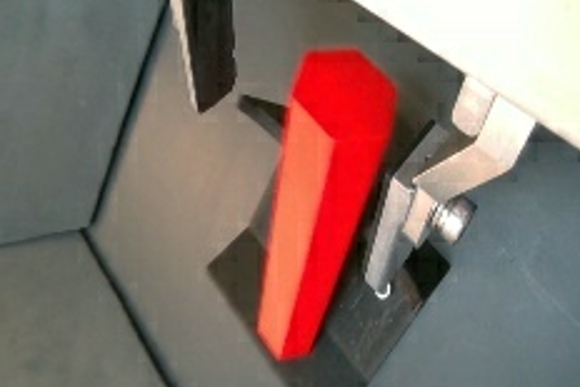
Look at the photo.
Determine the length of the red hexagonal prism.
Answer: Around 14.8 centimetres.
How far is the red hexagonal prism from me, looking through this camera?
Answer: Around 13.2 centimetres.
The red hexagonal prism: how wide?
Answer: Around 3.6 centimetres.
